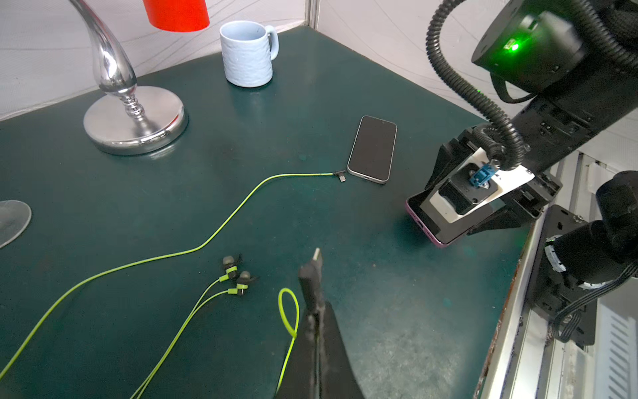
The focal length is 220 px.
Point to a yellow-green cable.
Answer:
(294,334)

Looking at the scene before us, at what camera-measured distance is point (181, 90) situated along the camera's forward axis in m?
0.45

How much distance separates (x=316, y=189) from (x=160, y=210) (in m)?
0.22

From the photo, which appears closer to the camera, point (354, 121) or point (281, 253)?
point (281, 253)

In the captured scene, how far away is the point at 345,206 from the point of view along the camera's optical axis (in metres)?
0.34

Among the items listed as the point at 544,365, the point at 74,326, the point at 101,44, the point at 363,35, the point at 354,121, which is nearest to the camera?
the point at 74,326

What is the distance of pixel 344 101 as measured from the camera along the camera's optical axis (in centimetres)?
48.3

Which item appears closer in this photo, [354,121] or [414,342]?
[414,342]

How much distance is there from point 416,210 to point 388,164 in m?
0.11

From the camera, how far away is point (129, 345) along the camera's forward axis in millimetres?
218

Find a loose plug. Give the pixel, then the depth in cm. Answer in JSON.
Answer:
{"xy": [340, 176], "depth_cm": 36.3}

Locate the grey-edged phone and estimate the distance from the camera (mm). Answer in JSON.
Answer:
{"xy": [373, 149], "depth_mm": 407}

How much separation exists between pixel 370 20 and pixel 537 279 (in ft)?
2.14

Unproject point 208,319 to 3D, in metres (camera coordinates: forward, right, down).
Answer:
(0.237, -0.113, 0.125)

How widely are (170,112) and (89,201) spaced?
0.557 feet

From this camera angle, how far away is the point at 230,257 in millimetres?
263

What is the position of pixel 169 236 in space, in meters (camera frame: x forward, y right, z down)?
(0.282, -0.184, 0.052)

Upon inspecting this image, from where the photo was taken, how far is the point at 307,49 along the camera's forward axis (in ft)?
1.97

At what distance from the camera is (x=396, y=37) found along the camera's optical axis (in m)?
0.59

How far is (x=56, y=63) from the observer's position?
1.221ft
